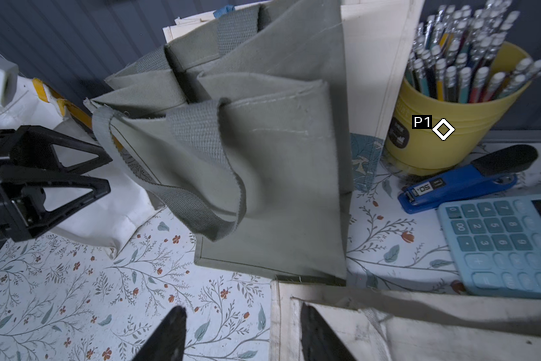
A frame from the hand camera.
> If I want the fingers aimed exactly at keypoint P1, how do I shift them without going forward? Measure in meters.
Right: 0.240 m, up: 0.033 m.
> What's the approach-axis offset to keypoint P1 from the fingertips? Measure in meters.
Around 0.210 m.
